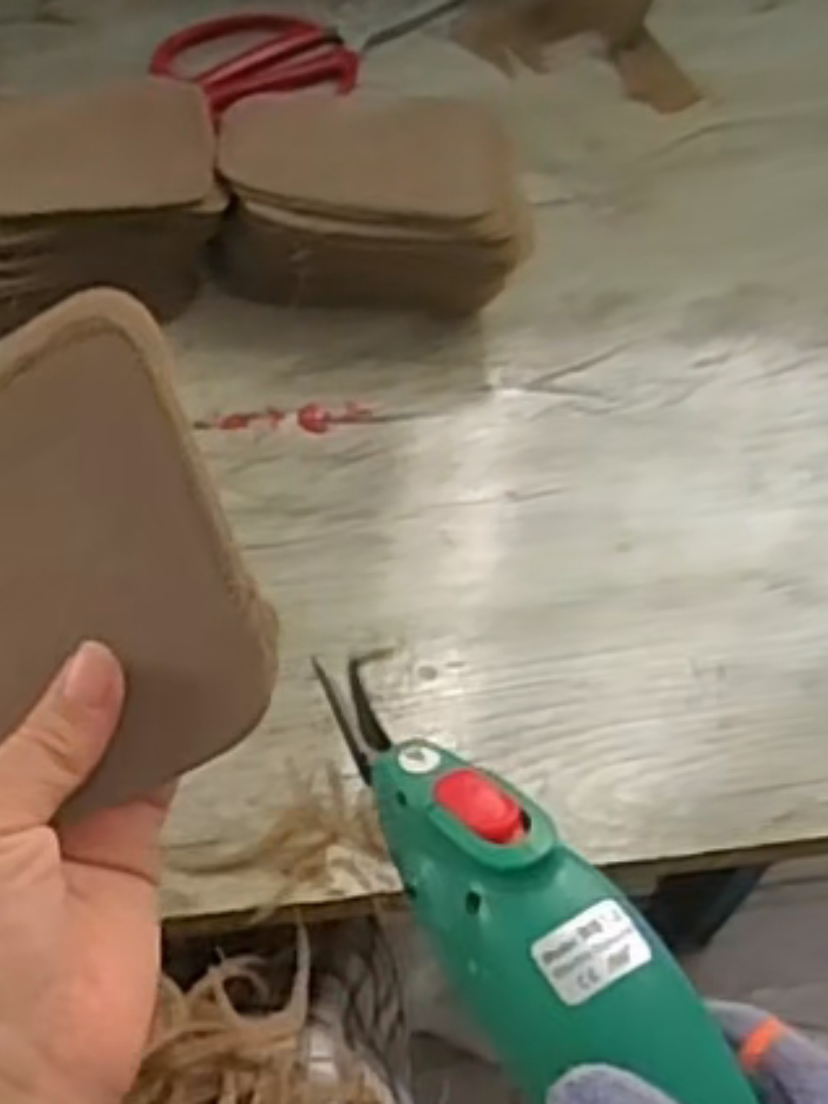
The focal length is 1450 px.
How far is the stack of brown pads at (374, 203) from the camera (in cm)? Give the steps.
Endpoints: (217, 237), (533, 237)
Physical span ≈ 14.3 cm
Span in the image = 533 − 217 = 316 px
Distance = focal length × physical span ÷ span in the image = 1450 × 14.3 ÷ 316 = 65.6 cm
